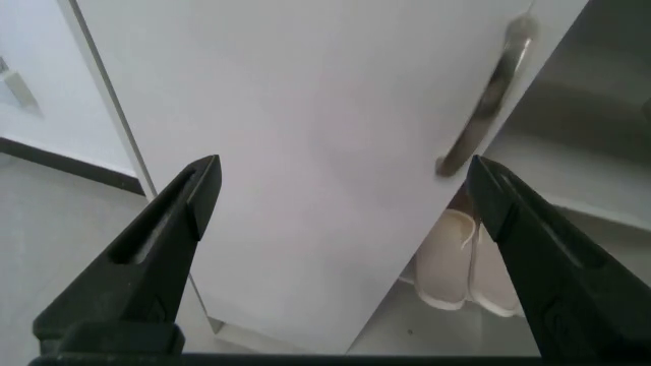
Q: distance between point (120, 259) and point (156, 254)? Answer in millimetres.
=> about 9 mm
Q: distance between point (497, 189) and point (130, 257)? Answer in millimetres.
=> about 106 mm
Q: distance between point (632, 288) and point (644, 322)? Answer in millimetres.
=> about 9 mm
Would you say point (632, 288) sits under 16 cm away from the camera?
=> yes
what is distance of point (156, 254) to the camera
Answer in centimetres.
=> about 7.8 cm
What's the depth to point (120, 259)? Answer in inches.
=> about 3.1 in
